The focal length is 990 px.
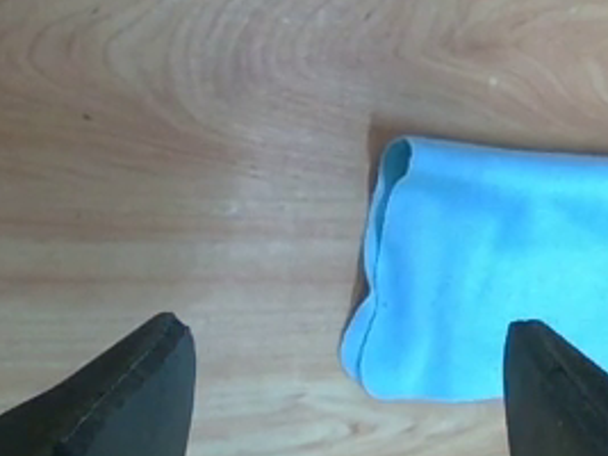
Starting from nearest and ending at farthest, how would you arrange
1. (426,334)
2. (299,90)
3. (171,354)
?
1. (171,354)
2. (299,90)
3. (426,334)

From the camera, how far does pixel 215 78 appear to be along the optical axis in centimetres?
20.0

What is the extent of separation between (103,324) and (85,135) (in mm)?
40

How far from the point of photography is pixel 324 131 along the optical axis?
21.1 cm

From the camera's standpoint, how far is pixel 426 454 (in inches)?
9.60

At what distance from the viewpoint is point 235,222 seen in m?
0.210

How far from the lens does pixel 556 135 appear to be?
23.2cm

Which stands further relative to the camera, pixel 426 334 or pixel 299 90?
pixel 426 334

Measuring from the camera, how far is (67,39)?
18.8cm

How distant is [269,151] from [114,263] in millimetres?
39

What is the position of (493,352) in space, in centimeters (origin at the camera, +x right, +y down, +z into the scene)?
(4.6, 3.0, 23.9)

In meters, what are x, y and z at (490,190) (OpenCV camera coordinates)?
(0.042, -0.008, 0.218)

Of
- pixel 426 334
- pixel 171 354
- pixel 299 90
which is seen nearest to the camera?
pixel 171 354

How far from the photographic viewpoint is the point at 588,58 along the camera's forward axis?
0.229 metres

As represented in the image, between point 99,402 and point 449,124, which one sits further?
point 449,124

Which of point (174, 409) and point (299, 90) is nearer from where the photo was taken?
point (174, 409)

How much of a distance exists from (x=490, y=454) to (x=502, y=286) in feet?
0.154

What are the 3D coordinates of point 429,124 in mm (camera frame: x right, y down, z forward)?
(28, -23, 220)

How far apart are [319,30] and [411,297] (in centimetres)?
6.5

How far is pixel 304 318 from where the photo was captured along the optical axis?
0.221 metres

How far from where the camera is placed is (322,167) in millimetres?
213

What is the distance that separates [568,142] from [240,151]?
0.269 ft
